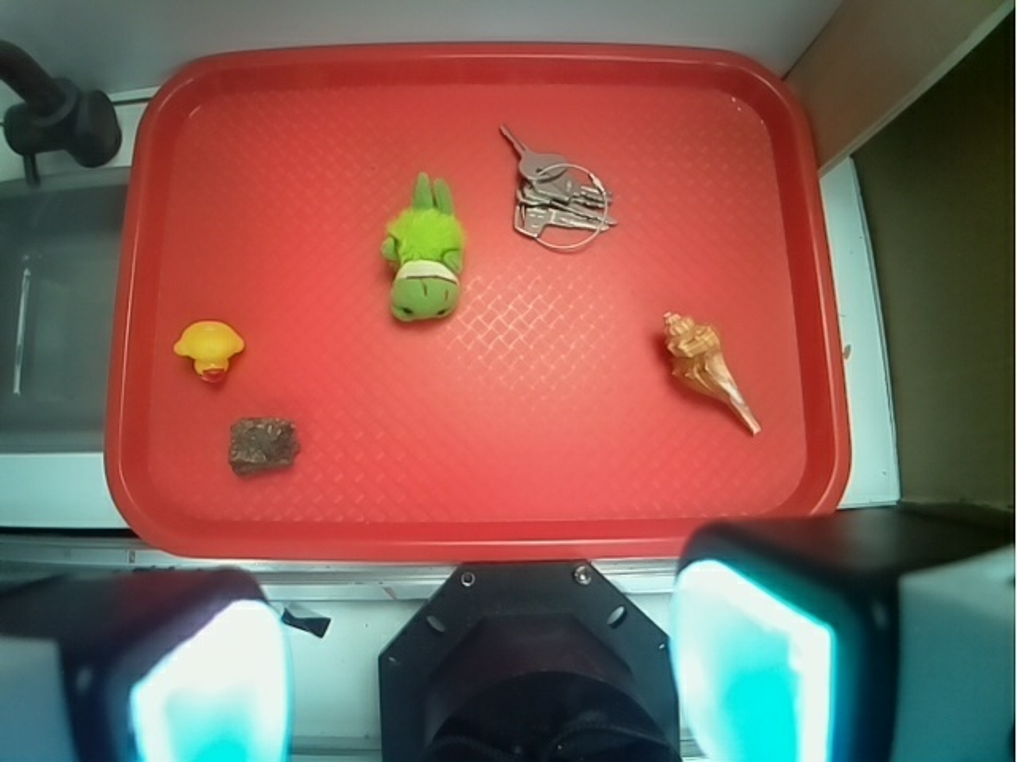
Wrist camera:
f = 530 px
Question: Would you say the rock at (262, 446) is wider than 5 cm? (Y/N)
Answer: N

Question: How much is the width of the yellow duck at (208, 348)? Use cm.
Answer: Side to side, the width of the yellow duck at (208, 348) is about 2.8 cm.

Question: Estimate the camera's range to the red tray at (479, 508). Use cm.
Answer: From the lens, the red tray at (479, 508) is about 28.0 cm away.

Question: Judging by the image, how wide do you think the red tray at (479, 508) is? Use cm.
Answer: The red tray at (479, 508) has a width of 39.5 cm.

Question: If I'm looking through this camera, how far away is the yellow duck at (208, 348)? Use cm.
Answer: Looking through the camera, the yellow duck at (208, 348) is about 26.8 cm away.

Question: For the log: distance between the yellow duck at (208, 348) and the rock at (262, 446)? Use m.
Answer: From the yellow duck at (208, 348) to the rock at (262, 446) it is 0.060 m.

